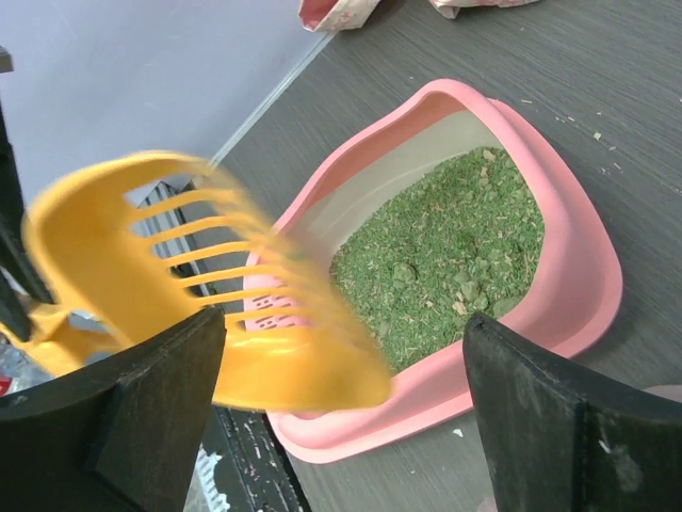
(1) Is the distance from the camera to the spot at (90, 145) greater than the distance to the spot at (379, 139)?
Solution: Yep
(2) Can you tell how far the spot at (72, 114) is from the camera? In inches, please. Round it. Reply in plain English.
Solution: That's 29 inches.
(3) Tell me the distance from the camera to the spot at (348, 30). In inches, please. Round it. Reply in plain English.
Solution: The spot at (348, 30) sits about 29 inches away.
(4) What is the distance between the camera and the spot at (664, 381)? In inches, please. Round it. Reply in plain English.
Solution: I'd say 15 inches.
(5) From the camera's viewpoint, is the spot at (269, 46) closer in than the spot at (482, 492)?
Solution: Nope
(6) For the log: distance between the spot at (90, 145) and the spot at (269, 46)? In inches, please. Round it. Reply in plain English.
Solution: It's about 14 inches.
